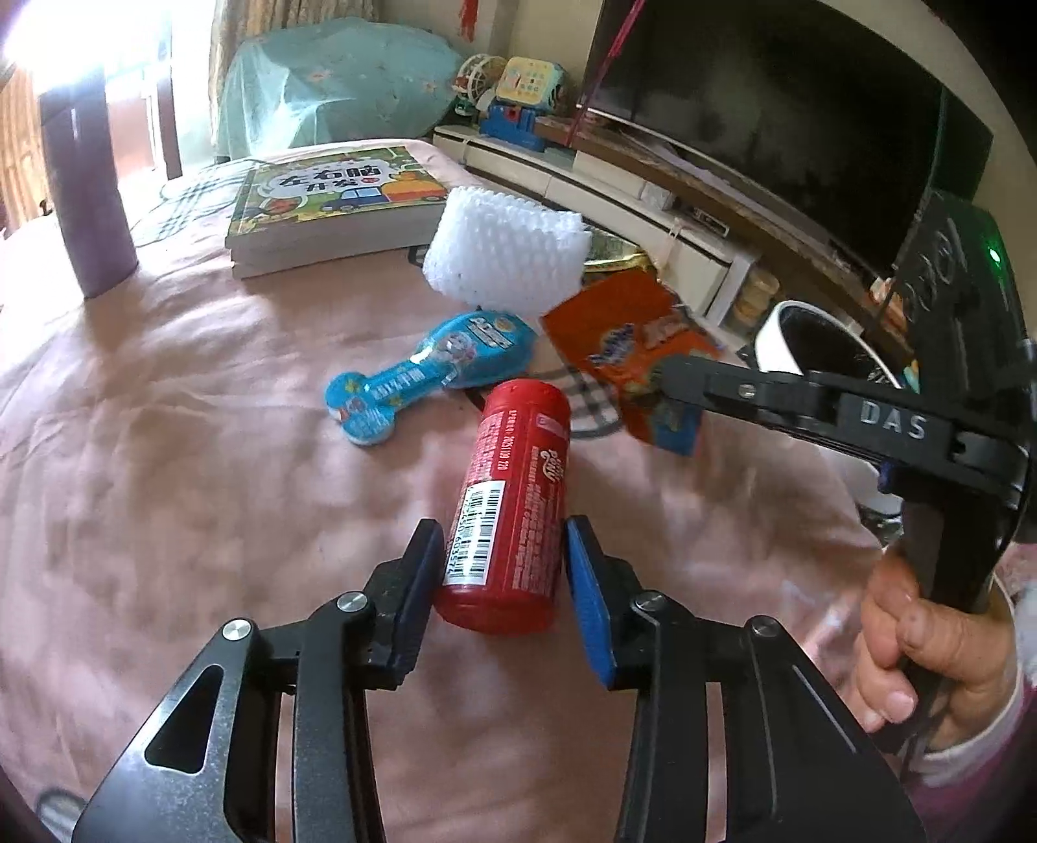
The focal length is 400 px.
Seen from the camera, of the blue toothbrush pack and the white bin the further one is the white bin.
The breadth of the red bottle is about 0.032 m.
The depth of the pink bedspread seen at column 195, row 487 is 0.124 m.
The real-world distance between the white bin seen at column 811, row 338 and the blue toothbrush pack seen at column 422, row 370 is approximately 0.350 m.
